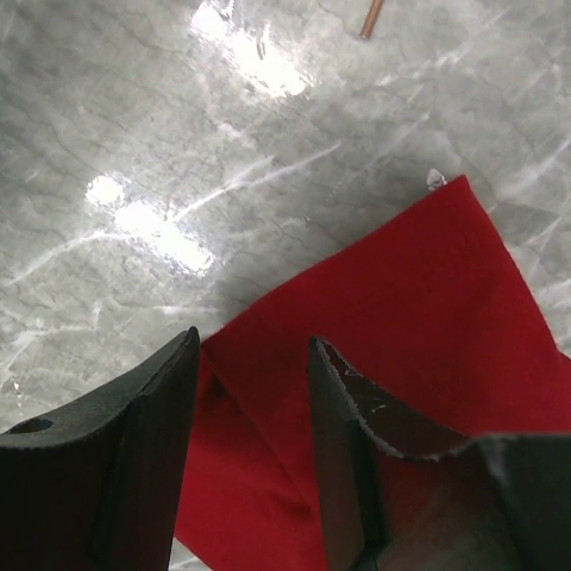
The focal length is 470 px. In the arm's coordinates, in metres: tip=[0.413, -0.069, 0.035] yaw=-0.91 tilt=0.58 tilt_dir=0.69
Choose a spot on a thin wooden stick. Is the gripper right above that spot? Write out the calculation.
Thin wooden stick: at (369, 29)
Spot straight below the gripper: (256, 322)
Offset right in the image ≈ 0.034 m
Offset up in the image ≈ 0.094 m
Image right, in the arm's axes = (cos(yaw), sin(yaw)) = (cos(-0.91), sin(-0.91)) = (0.614, -0.790)
Image up, in the arm's axes = (-sin(yaw), cos(yaw)) = (0.790, 0.614)
Move = offset right × image right + offset up × image up = 0.034 × (0.614, -0.790) + 0.094 × (0.790, 0.614) = (0.095, 0.031) m
New position = tip + move = (0.413, -0.069) + (0.095, 0.031) = (0.508, -0.038) m
Length of the move = √(0.095² + 0.031²) = 0.100 m
Lined up (within 0.02 m)? 0.100 ≥ 0.02, so no
